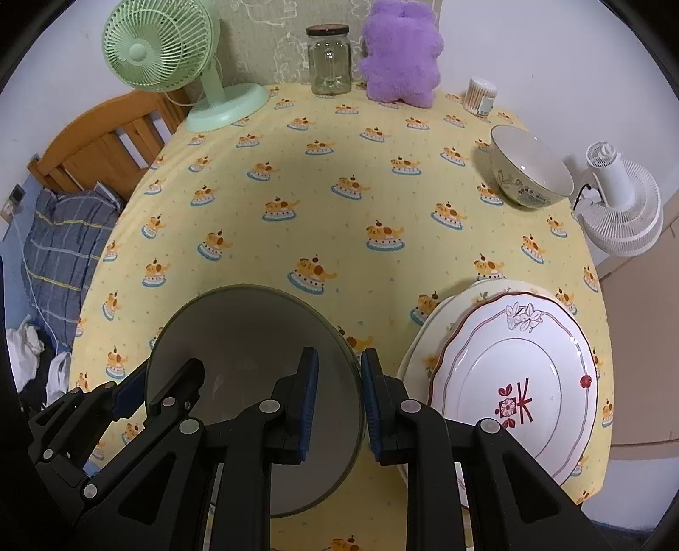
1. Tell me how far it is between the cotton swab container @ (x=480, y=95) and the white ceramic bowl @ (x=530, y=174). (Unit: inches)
8.0
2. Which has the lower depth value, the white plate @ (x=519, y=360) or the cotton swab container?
white plate
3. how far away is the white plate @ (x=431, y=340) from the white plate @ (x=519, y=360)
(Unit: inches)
3.6
